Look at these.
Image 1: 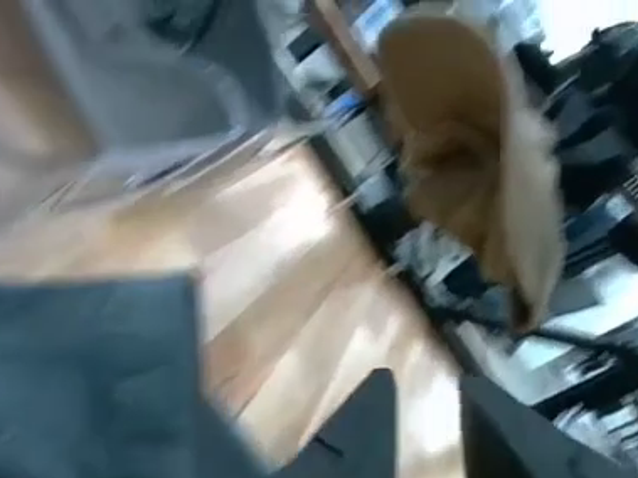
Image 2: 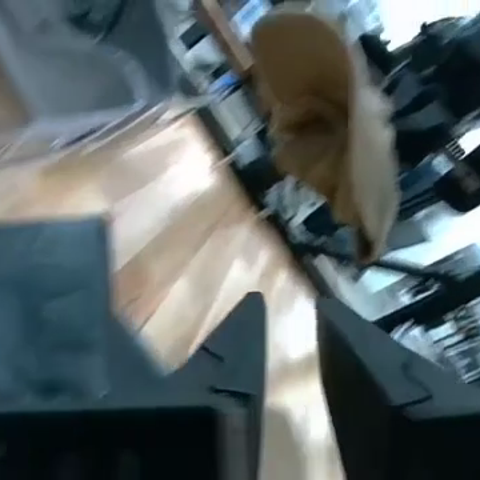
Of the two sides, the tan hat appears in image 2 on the right.
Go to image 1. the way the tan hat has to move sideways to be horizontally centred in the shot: left.
